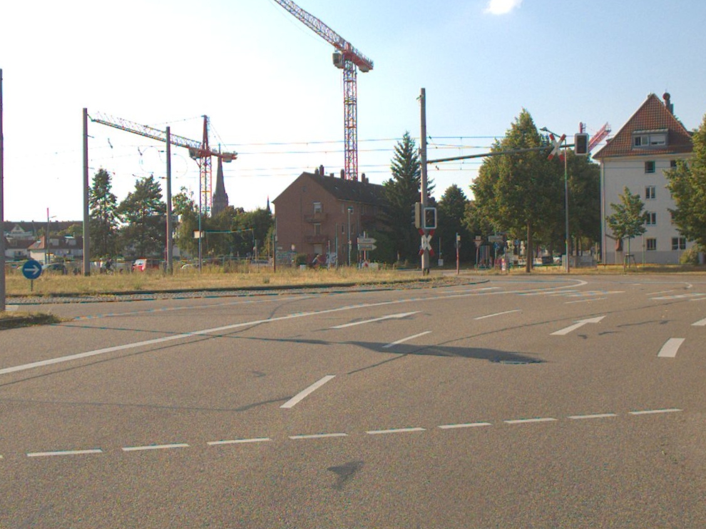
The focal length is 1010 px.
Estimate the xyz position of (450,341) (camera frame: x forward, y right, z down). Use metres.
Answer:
(17.09, 1.65, 1.24)

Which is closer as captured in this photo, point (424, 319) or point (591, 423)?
point (591, 423)

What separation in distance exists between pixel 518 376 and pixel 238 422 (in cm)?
450

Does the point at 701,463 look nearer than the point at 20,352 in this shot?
Yes

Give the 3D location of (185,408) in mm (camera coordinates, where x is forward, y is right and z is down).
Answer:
(10038, -1667, 1363)

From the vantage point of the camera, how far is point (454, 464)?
24.1ft

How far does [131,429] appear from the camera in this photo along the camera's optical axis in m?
8.74

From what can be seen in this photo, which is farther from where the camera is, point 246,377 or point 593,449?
point 246,377

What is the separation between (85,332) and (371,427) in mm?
11167

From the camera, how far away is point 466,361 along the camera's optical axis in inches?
558

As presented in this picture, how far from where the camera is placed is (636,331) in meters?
18.5

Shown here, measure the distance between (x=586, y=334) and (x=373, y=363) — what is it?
5578mm

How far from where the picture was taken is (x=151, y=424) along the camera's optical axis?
900cm

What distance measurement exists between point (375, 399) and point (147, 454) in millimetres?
3289

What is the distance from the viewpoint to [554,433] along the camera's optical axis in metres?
8.68

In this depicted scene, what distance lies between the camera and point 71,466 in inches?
284

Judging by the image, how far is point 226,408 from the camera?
10.0 meters

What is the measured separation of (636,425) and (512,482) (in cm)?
269

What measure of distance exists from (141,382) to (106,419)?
2711 mm

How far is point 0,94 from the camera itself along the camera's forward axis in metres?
21.1

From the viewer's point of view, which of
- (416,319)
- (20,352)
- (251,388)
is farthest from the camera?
(416,319)

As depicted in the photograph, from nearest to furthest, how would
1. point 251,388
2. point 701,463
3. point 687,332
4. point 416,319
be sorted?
point 701,463, point 251,388, point 687,332, point 416,319

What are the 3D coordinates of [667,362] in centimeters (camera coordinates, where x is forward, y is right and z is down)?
(1397, 431, 128)
